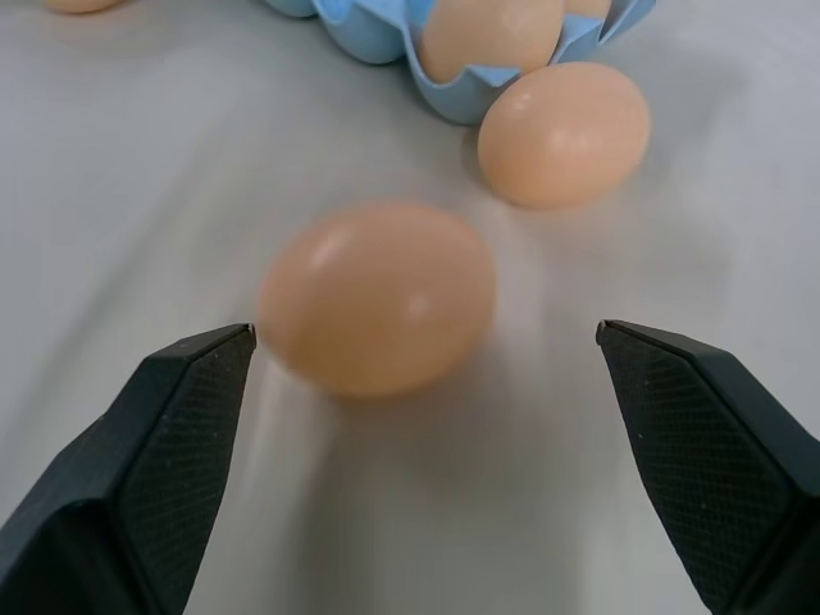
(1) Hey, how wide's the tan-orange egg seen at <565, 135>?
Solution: Approximately 4.7 centimeters
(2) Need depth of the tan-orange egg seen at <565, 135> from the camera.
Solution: Approximately 13.0 centimeters
